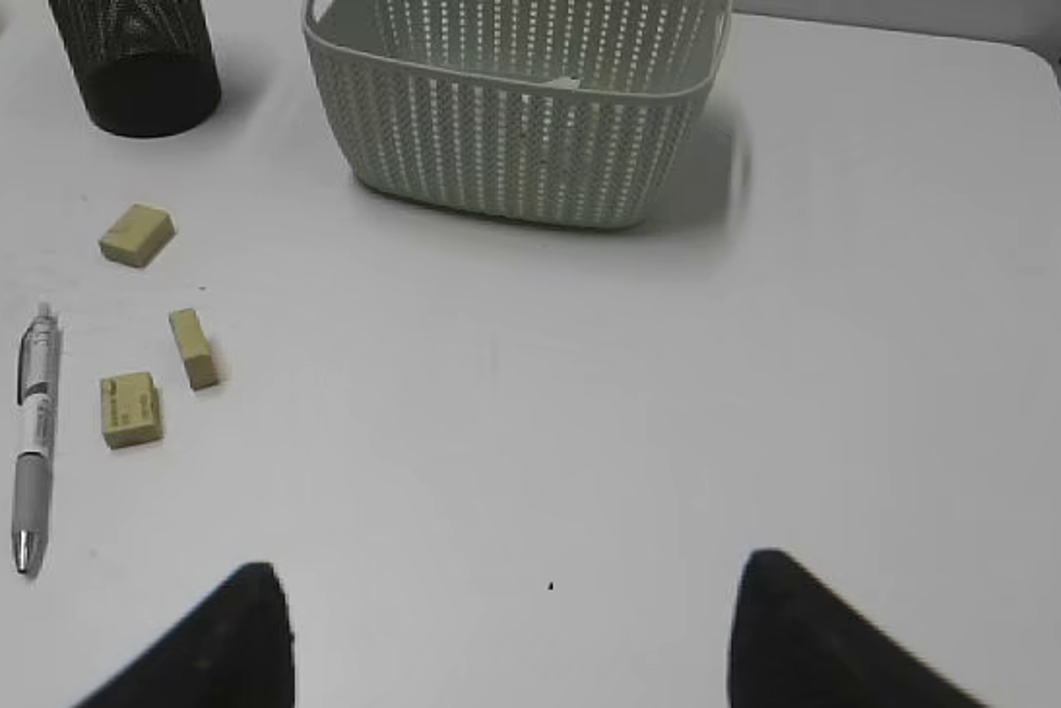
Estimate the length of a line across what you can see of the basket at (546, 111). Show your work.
True size: about 18.4 cm
Edge pixels: (328, 114), (699, 114)
Size in pixels = 699 - 328 = 371 px
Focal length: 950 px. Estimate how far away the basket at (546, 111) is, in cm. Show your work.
Depth = focal length * true size / size in pixels = 950 * 18.4 / 371 = 47.1 cm
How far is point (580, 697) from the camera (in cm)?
35.0
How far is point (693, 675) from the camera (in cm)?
35.7
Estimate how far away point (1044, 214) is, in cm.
53.3
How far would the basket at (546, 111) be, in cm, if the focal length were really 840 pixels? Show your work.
Depth = focal length * true size / size in pixels = 840 * 18.4 / 371 = 41.7 cm
